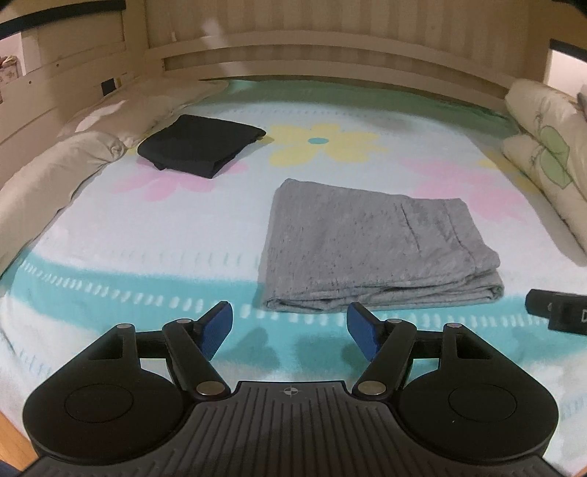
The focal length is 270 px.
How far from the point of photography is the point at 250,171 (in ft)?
1.59

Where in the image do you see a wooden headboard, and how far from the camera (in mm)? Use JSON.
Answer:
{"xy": [330, 62], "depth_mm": 870}

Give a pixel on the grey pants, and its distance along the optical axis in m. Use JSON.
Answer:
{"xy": [370, 246], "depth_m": 0.299}

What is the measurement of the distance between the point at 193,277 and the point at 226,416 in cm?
27.7

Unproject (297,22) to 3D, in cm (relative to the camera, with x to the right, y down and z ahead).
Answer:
(2.4, -86.2, 79.0)

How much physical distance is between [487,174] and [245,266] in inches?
22.28

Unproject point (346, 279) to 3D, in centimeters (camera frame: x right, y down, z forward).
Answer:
(5.3, 3.0, 25.7)

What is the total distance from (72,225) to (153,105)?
508 mm

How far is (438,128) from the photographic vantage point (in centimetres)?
68.2

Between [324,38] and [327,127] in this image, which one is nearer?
[327,127]

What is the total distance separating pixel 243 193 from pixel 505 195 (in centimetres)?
52.6

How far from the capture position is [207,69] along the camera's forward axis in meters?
0.93

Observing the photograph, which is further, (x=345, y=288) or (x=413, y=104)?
(x=413, y=104)

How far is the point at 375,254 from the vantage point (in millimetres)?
287

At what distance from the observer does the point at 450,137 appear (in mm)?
634

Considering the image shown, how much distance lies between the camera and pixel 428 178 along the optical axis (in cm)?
46.6

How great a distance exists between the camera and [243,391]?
0.06 metres

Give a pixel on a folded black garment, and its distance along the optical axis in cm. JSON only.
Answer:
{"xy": [200, 149], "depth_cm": 49.7}

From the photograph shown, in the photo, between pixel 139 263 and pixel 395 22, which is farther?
pixel 395 22

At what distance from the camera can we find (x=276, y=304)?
269mm

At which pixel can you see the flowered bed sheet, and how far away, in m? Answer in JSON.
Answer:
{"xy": [146, 235], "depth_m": 0.367}
